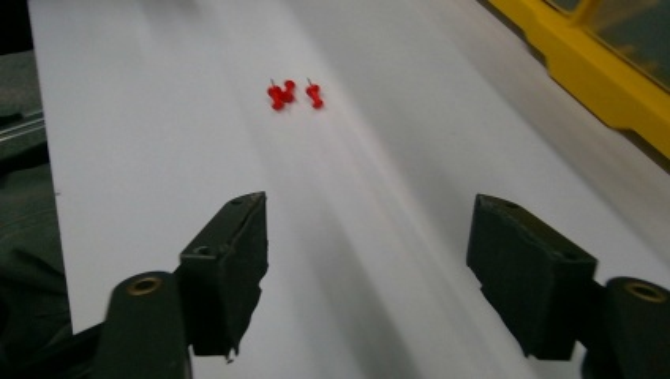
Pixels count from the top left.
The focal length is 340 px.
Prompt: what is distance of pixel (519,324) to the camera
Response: 7.9 centimetres

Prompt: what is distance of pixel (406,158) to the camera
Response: 19.3 centimetres

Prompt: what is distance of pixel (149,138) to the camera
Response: 21.0 centimetres

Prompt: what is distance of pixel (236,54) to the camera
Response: 24.5 centimetres

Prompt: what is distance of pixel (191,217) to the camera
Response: 18.2 centimetres

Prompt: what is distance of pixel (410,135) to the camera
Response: 20.1 centimetres

